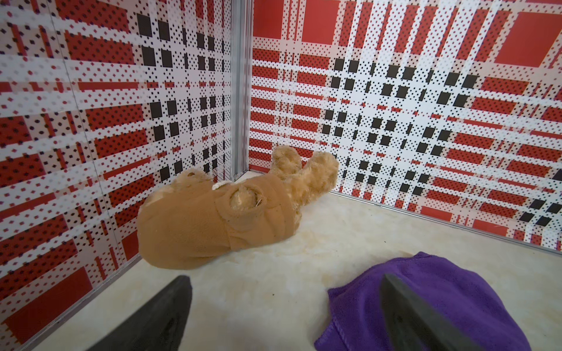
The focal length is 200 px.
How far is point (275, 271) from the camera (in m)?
0.28
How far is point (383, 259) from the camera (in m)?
0.32
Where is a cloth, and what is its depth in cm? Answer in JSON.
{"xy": [457, 298], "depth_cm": 19.2}
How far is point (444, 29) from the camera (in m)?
0.36
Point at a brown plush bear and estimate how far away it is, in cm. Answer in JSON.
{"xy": [213, 218], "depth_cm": 24.2}
